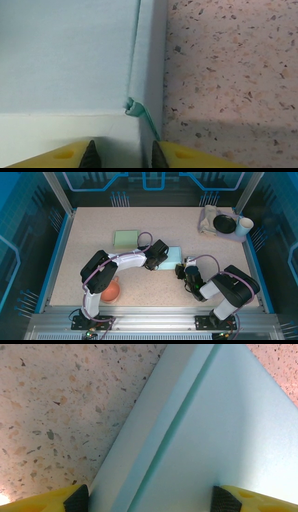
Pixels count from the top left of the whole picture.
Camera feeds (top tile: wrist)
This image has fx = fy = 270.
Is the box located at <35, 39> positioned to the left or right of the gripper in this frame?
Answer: Left
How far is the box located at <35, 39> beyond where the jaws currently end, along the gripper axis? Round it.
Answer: 4 cm
